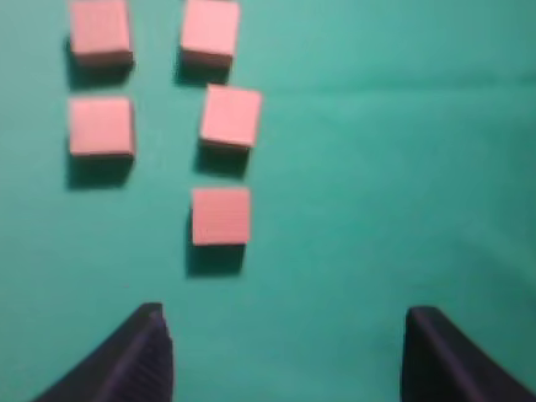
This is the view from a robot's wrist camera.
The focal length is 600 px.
Before the grasp: does the pink cube near x=102, y=121 fit within a 6 centimeters grip aperture?
yes
